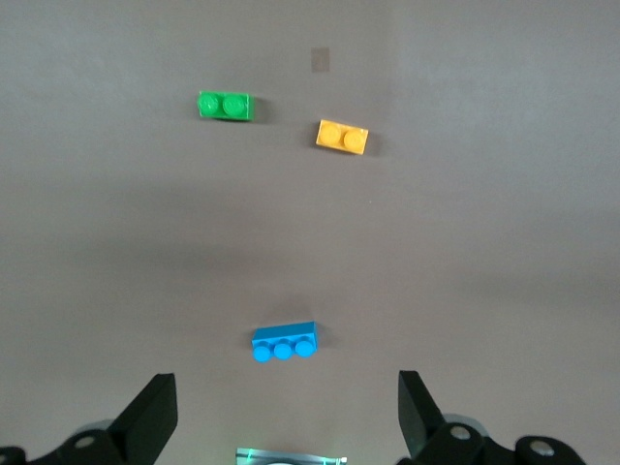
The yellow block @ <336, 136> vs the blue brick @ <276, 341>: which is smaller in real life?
The yellow block.
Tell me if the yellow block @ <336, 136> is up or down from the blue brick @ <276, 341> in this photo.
Up.
